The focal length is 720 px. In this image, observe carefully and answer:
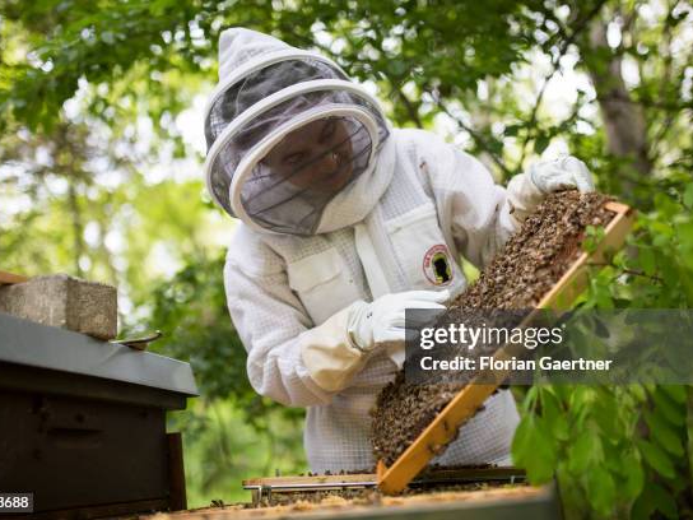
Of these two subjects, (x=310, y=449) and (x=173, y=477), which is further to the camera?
(x=310, y=449)

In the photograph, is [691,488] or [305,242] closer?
[305,242]

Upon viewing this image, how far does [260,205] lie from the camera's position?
2.76m

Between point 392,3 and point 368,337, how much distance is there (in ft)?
7.01

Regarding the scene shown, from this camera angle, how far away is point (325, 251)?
2.90 meters

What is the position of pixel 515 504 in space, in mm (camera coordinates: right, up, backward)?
(288, -416, -1225)

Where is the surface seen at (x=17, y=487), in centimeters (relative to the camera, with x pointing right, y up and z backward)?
(-83, -57, -178)

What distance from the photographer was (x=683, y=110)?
4440 mm

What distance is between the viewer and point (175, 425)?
16.4ft

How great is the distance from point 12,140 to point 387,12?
4.16m

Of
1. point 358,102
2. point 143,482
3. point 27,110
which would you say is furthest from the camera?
point 27,110

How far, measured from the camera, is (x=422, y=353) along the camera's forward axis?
2078 mm

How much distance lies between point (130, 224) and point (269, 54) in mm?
14758

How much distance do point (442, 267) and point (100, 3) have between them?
3.31m

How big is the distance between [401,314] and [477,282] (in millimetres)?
257

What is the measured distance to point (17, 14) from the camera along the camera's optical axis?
5390 millimetres

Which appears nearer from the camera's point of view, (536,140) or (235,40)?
(235,40)

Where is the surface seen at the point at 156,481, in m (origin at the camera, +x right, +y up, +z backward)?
(-0.64, -0.74, -2.38)

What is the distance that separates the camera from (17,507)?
175cm

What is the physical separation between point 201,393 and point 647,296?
3.78 metres

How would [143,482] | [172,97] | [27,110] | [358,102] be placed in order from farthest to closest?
[172,97] → [27,110] → [358,102] → [143,482]

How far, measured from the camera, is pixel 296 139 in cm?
262

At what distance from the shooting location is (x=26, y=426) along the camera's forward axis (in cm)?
184
